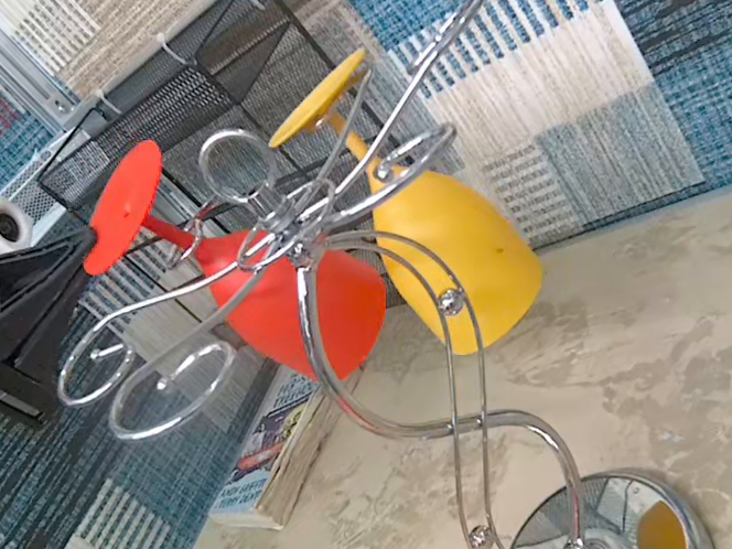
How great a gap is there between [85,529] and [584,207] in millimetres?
660

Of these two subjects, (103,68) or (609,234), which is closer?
(609,234)

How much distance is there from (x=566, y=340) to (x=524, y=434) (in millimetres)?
97

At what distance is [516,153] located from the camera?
30.28 inches

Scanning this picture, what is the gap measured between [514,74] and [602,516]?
397 mm

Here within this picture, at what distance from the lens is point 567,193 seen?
30.54 inches

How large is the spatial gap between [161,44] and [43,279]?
16.46 inches

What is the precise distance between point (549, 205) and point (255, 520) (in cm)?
44.1

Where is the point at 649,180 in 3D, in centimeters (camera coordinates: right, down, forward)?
(28.3, -8.6, 72.9)

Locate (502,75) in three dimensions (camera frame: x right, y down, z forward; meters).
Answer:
(0.133, -0.177, 0.720)

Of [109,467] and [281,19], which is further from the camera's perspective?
[109,467]

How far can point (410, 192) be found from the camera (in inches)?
17.47

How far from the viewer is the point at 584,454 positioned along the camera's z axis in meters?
0.566

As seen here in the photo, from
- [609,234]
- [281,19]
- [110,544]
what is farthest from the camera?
[110,544]

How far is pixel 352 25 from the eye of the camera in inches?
29.16

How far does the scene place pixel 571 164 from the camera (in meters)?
0.752

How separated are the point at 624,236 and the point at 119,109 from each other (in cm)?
57.1

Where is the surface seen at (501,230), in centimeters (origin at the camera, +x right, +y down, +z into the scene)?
(8.2, -2.4, 44.6)

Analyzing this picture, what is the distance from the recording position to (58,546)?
843 millimetres

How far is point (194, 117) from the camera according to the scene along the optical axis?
25.51 inches

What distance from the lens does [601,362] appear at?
2.047 feet

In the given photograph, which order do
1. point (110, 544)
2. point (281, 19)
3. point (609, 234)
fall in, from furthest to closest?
point (110, 544)
point (609, 234)
point (281, 19)
